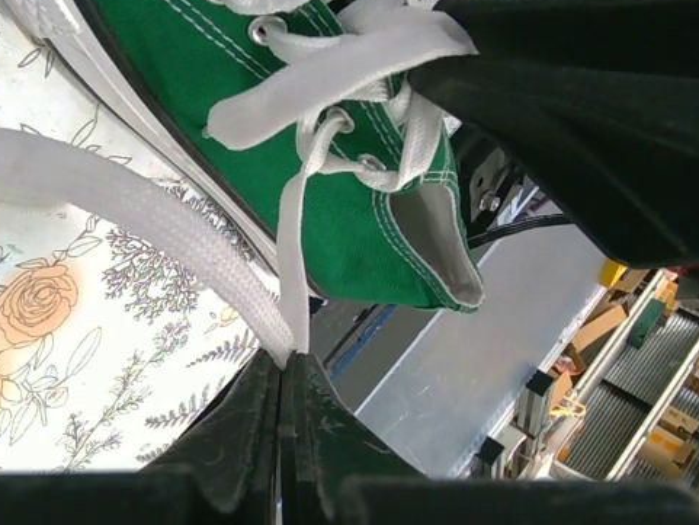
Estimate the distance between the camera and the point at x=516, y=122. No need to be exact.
I'd say 151mm.
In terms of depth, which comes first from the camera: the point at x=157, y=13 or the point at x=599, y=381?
The point at x=157, y=13 is closer to the camera.
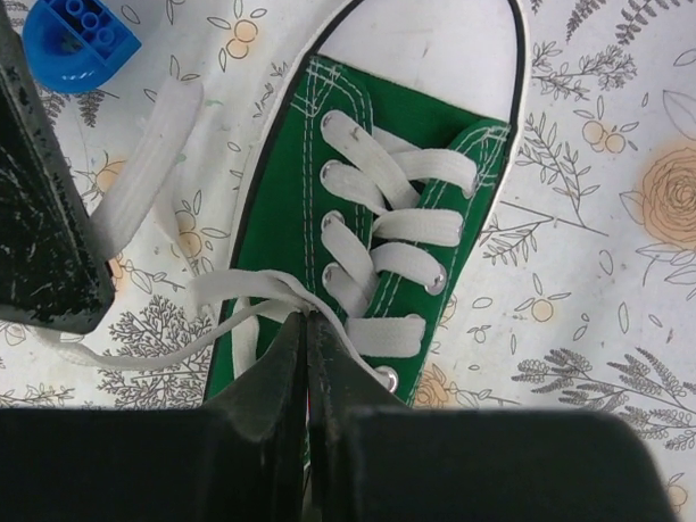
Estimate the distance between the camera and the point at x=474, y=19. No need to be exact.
I'd say 165mm.
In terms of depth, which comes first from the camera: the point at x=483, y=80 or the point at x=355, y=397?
The point at x=355, y=397 is closer to the camera.
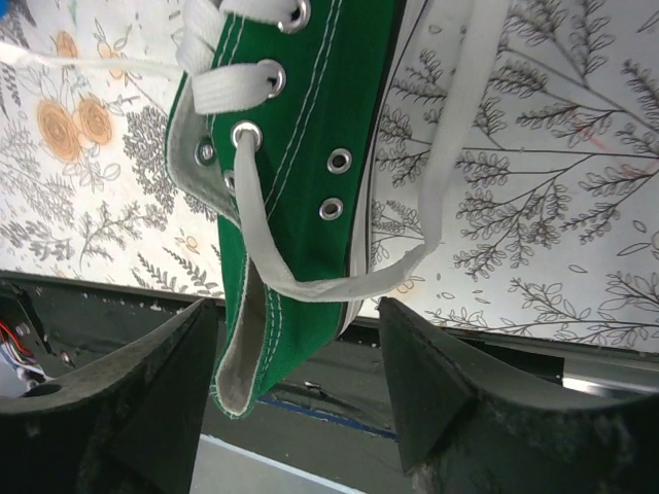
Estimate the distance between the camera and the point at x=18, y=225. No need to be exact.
I'd say 355mm.
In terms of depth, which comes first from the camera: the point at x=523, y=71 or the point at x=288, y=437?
The point at x=523, y=71 is closer to the camera.
